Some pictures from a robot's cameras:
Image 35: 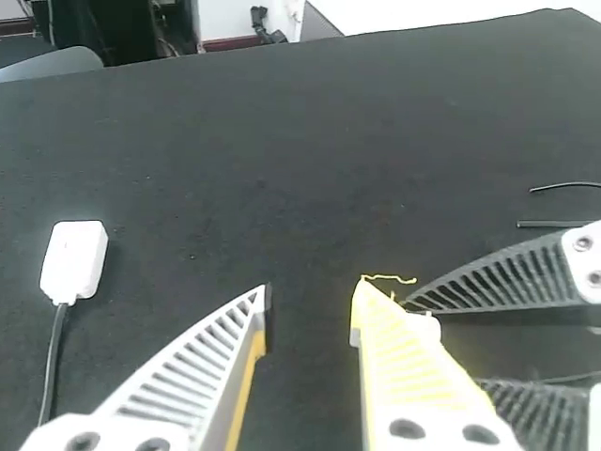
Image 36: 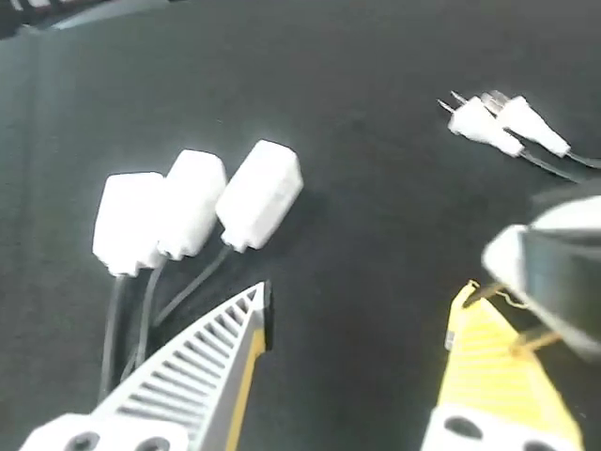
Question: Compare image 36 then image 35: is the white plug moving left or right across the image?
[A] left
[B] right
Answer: [A]

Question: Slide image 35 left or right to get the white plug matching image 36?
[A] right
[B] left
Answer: [A]

